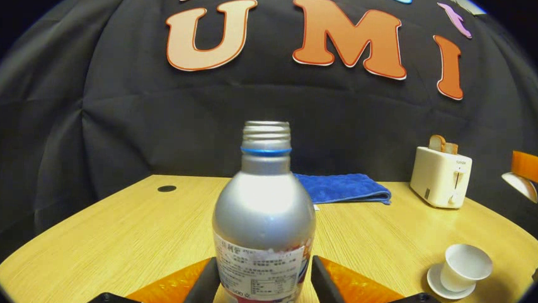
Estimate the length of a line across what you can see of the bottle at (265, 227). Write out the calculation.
True size ≈ 5.0 cm
Opposite edges: (213, 227), (314, 227)
Apparent size = 314 - 213 = 101 px
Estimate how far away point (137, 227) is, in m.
0.26
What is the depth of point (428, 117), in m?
0.43
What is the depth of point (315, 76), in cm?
39.1
